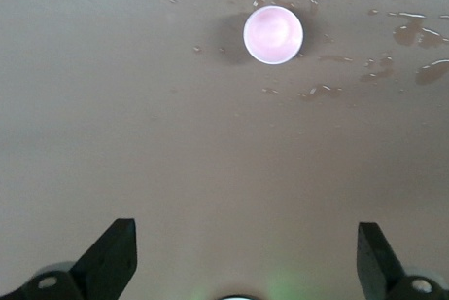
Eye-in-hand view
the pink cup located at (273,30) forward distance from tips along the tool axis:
37.7 cm
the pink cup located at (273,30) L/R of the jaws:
right
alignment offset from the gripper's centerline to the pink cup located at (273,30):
1.3 cm to the right, 12.7 cm up
